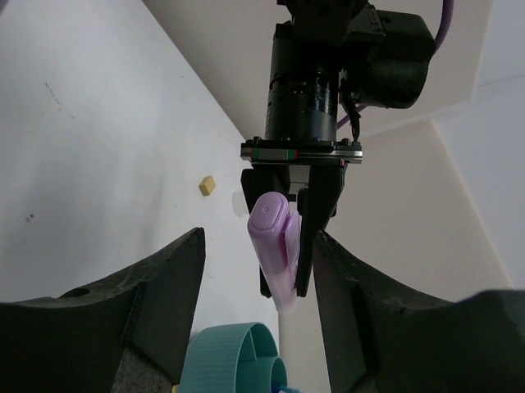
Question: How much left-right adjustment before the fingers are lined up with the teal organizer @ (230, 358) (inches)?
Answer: Left 1.5 inches.

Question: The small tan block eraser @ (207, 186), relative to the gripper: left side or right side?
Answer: Left.

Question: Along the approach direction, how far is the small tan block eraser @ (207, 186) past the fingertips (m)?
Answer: 0.282 metres.

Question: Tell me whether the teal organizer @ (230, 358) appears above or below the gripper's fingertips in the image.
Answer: Below.

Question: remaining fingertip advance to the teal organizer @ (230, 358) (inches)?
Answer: 0.4 inches.

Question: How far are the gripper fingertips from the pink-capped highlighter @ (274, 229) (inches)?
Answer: 0.8 inches.

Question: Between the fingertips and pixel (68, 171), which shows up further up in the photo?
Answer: Pixel (68, 171).

